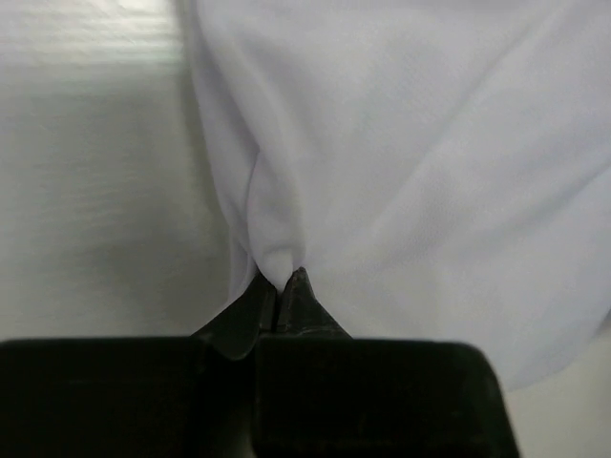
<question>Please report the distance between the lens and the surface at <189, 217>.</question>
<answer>It's roughly 14.2 centimeters from the lens.</answer>
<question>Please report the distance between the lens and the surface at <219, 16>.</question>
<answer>About 11.8 centimeters from the camera.</answer>
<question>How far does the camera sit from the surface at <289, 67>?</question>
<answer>About 12.8 centimeters.</answer>
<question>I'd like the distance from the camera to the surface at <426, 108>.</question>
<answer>It's roughly 15.3 centimeters from the lens.</answer>
